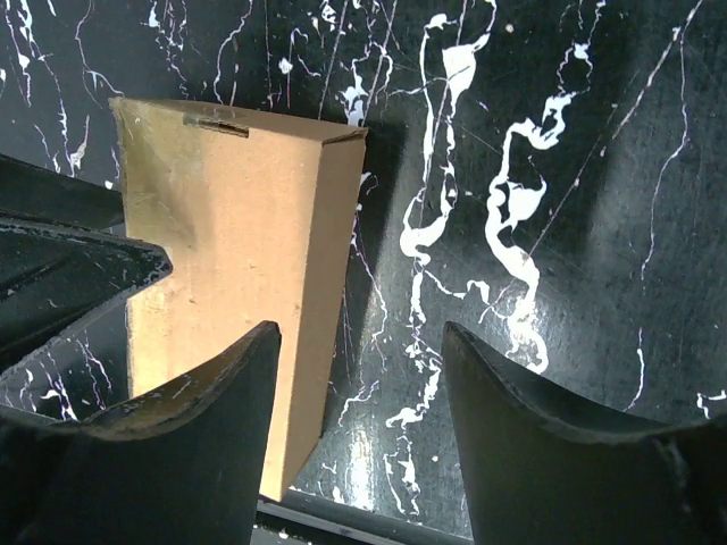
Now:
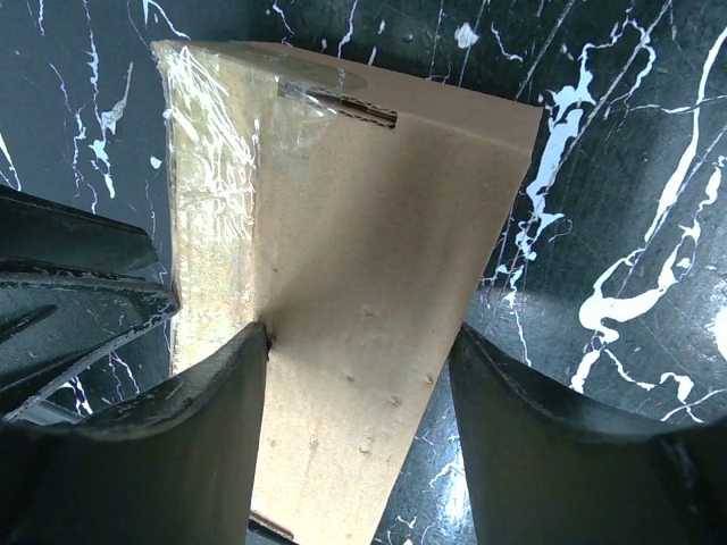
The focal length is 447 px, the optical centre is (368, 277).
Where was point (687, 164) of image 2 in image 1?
[431, 124]
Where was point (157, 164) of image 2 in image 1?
[110, 185]
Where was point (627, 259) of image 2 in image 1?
[417, 197]
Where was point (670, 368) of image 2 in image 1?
[470, 276]
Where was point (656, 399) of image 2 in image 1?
[469, 305]
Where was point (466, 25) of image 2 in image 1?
[284, 59]
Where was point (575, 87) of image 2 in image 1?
[354, 87]
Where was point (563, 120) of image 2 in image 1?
[353, 109]
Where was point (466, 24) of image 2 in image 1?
[284, 58]
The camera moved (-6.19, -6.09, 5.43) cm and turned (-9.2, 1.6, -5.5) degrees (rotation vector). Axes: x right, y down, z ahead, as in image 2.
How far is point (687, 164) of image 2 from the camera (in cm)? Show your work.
Same point in image 1: (431, 124)
Lens distortion: small
With the camera's turn undone = (431, 124) rotated by (9.2, -1.6, 5.5) degrees = (441, 46)
Parallax in x = 441 - 687 = -246 px
Pixels from centre = 441 - 368 = 73 px
Depth = (focal length * move right - pixels from centre * move ahead) / parallax = (447 * (-6.19) - 73 * 5.43) / (-246) = (-2766.93 - 396.39) / (-246) = -3163.32 / (-246) = 12.9 cm
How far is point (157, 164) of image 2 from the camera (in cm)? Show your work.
Same point in image 1: (110, 185)
Lens distortion: small
With the camera's turn undone = (110, 185) rotated by (9.2, -1.6, 5.5) degrees = (93, 77)
Parallax in y = 77 - 164 = -87 px
Pixels from centre = 77 - 277 = -200 px
Depth = (focal length * move down - pixels from centre * move ahead) / parallax = (447 * (-6.09) - (-200) * 5.43) / (-87) = (-2722.23 - (-1086)) / (-87) = -1636.23 / (-87) = 18.8 cm
